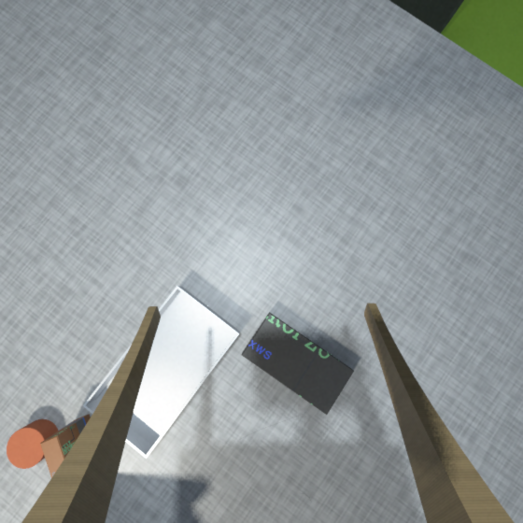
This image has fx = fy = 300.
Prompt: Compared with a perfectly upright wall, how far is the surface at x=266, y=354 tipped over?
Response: 90 degrees

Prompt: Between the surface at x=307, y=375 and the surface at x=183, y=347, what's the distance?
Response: 13.4 centimeters

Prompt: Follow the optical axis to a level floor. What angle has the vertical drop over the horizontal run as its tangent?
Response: 83 degrees

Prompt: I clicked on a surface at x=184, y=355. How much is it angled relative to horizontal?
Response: 0 degrees

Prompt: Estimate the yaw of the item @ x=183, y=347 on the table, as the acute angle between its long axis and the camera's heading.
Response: 33 degrees

